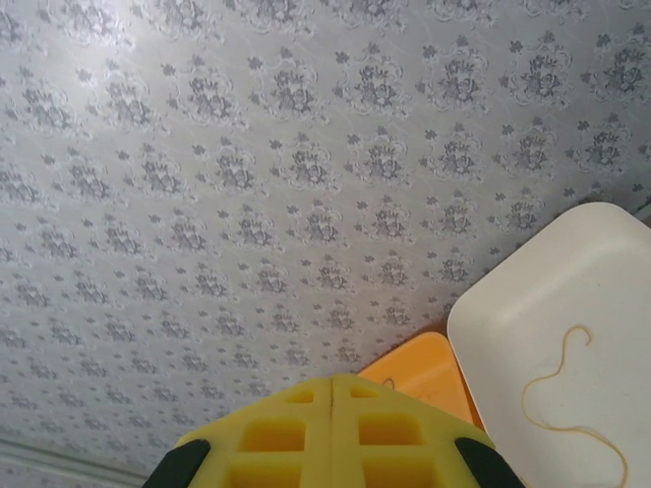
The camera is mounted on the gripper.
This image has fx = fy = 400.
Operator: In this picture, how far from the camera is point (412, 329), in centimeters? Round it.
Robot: 63
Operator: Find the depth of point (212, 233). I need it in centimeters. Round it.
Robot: 51
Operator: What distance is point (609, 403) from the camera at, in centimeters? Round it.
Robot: 41
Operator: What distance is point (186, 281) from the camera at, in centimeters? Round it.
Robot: 56
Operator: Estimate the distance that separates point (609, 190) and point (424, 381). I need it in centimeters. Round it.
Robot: 37
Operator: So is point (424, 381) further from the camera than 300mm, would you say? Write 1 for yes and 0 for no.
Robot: 1
